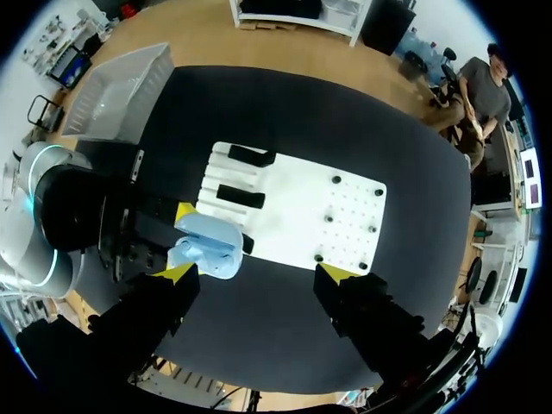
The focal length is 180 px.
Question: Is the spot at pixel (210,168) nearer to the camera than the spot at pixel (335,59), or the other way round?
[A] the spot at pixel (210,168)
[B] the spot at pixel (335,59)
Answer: A

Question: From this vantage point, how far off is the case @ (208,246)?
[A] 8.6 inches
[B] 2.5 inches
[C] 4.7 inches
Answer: C

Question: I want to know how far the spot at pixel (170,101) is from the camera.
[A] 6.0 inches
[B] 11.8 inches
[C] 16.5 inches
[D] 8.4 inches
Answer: B

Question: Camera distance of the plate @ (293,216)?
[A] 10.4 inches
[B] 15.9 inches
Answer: A

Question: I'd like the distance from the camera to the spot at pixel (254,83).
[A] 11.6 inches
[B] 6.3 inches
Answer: A

